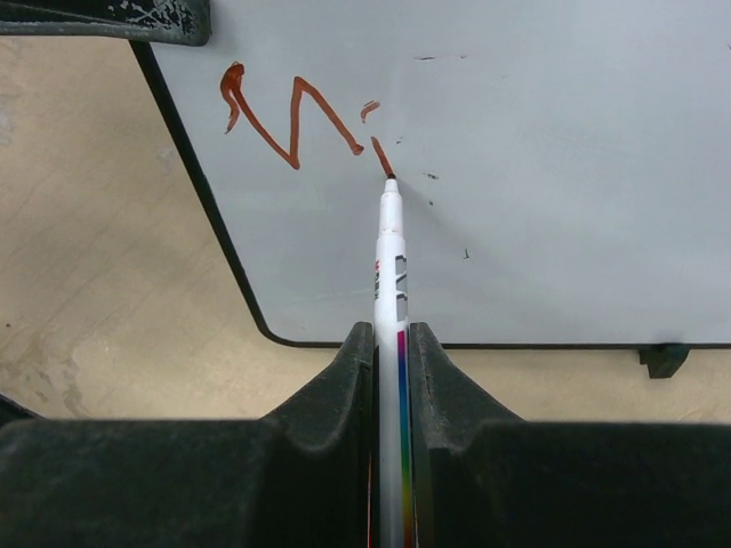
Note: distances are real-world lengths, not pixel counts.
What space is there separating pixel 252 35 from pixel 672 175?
0.507ft

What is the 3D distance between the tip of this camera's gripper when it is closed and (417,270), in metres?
0.087

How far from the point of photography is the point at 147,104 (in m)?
0.323

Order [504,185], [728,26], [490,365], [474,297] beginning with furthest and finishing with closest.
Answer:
1. [490,365]
2. [474,297]
3. [504,185]
4. [728,26]

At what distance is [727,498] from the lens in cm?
2.9

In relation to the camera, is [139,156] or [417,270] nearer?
[417,270]

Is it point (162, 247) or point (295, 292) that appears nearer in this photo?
point (295, 292)

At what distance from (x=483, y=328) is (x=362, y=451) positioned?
0.624 ft

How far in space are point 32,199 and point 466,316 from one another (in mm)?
279

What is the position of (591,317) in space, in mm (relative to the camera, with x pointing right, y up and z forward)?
(119, -23, 254)

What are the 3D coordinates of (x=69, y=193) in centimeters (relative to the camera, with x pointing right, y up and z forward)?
(-18.5, 5.0, 32.3)

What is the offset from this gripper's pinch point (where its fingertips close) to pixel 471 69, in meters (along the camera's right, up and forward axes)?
(0.024, 0.081, 0.003)

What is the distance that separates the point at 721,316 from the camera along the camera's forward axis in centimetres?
24.7

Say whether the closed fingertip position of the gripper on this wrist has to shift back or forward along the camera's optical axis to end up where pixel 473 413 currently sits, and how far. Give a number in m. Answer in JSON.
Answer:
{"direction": "back", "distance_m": 0.069}

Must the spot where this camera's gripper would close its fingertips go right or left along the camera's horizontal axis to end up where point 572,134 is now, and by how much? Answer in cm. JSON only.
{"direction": "right", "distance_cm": 6.3}

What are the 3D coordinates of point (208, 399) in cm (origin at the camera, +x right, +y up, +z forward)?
(-9.7, -7.8, 31.3)

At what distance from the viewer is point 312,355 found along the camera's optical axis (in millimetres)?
311

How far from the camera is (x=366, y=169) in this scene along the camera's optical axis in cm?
18.7

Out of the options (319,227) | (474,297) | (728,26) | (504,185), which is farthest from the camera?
(474,297)

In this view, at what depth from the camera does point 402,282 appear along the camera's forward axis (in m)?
0.153

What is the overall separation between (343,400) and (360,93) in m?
0.109

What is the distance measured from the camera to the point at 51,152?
32.5cm

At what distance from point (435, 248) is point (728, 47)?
0.406 feet

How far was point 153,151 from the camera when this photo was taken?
0.322 m

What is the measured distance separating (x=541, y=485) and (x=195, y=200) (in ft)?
1.039

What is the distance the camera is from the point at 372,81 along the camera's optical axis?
0.158m
